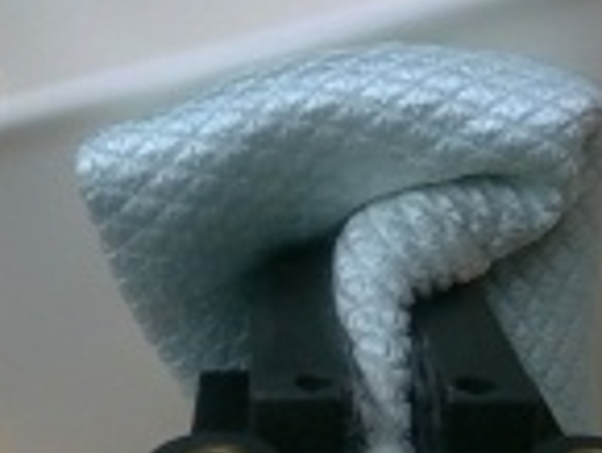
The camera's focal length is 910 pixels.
[request] depth from camera for the white bin at x=550, y=39
Use centimeters. Digits only.
[reply] 9.3
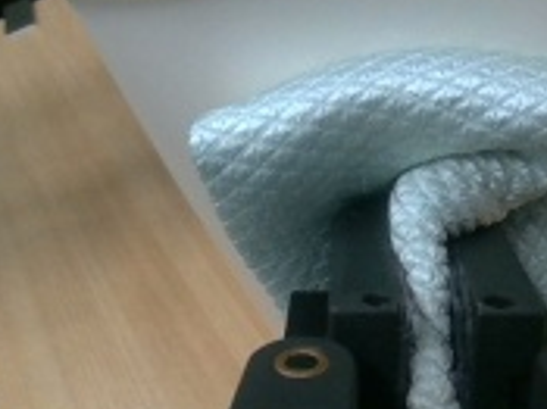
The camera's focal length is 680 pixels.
[request] depth from camera for the cloth at x=398, y=148
Use centimeters. Digits only.
[reply] 9.1
